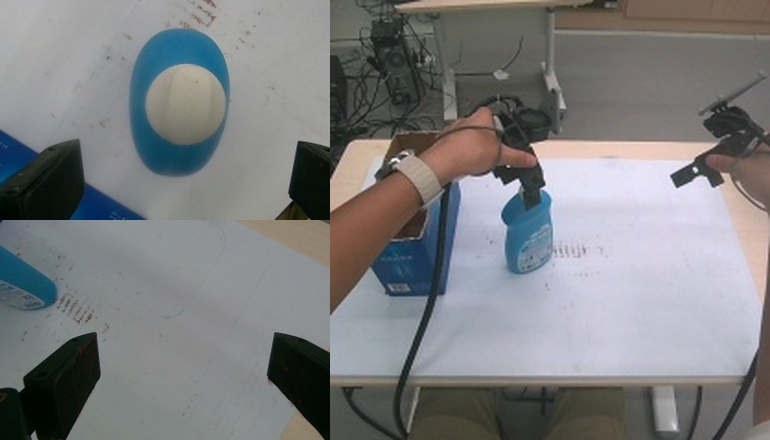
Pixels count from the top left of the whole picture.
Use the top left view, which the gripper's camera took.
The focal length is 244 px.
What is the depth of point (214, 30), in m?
0.275
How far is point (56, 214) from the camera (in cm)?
7.8
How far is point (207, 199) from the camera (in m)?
0.321
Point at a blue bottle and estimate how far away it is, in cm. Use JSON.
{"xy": [179, 103], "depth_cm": 9.2}
